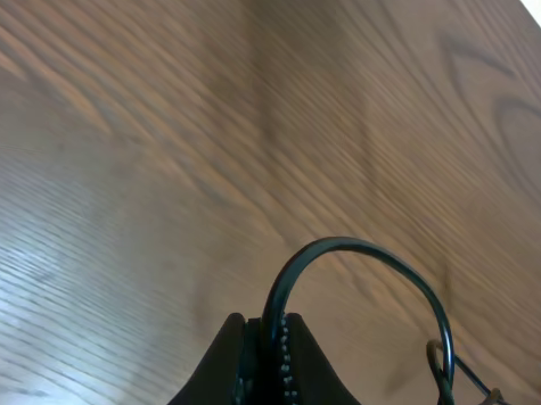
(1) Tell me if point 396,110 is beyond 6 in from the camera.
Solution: Yes.
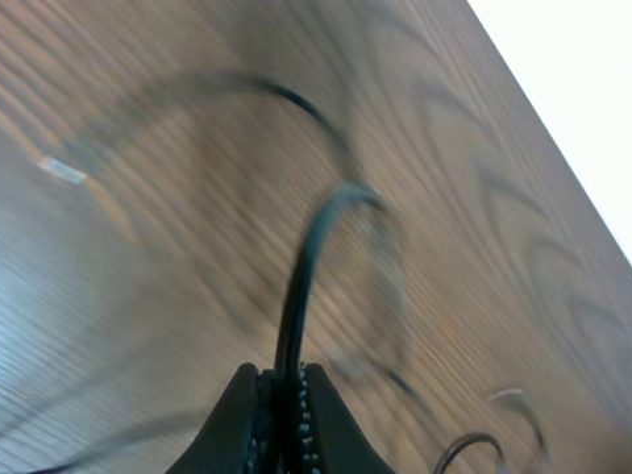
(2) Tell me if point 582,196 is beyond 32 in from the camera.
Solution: No.
